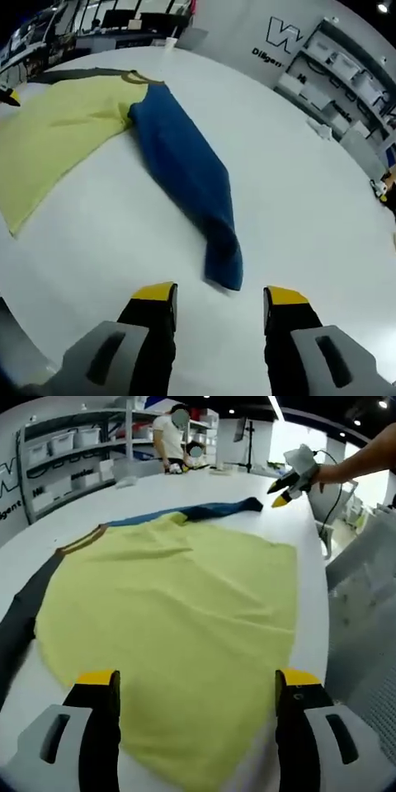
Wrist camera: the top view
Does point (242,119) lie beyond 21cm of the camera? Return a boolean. true
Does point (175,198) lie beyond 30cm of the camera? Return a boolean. false
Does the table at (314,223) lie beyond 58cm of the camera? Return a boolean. false
